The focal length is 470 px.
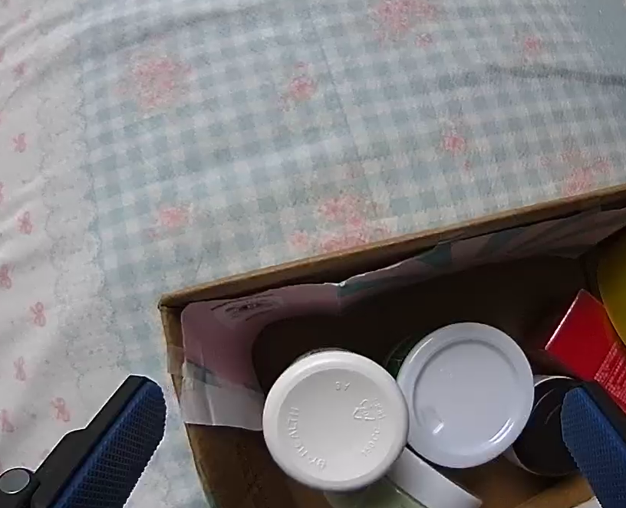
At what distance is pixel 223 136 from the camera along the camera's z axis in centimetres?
27.4

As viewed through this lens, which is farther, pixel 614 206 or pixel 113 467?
pixel 614 206

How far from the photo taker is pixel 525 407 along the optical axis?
198 mm

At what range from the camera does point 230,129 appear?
27.5 centimetres

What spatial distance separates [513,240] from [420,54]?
0.152 meters

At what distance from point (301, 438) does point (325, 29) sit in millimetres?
250

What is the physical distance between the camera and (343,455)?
14.4 centimetres

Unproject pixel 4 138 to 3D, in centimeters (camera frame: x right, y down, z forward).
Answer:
(-22.6, -8.1, 28.0)

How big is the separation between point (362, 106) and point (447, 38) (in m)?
0.081

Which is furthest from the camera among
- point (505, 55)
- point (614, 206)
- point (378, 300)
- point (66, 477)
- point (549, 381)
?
point (505, 55)

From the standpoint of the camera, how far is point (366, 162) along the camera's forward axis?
0.886 feet

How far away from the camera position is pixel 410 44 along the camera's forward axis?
11.12 inches

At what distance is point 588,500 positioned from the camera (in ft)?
0.638

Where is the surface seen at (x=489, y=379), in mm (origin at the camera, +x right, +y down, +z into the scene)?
(80, 58, 200)

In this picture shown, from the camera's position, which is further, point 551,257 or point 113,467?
point 551,257

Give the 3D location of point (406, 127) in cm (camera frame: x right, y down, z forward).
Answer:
(5.5, -7.7, 27.3)

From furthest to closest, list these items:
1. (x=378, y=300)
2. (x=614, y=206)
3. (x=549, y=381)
(x=378, y=300), (x=549, y=381), (x=614, y=206)

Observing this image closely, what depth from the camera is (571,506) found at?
0.646ft

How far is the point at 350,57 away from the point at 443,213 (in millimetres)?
116

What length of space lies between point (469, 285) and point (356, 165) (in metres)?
0.095

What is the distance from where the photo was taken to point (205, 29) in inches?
11.32

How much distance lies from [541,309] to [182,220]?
0.707 ft
